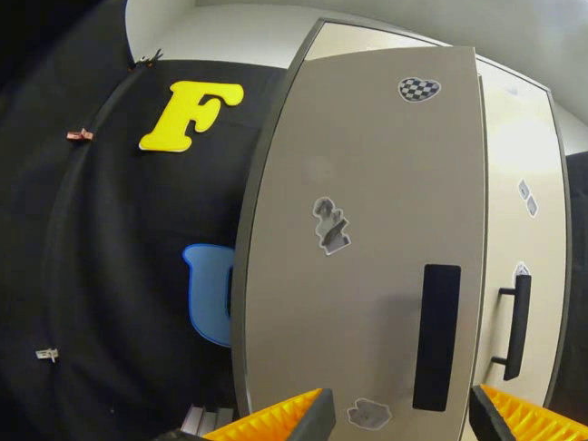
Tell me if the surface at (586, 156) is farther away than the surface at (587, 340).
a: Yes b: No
a
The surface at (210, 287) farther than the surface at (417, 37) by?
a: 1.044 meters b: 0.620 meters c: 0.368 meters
c
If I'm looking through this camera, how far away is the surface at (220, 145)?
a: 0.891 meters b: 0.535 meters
a
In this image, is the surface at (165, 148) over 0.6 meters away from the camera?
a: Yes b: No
a
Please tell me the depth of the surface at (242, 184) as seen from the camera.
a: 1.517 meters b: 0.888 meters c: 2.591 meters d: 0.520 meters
b
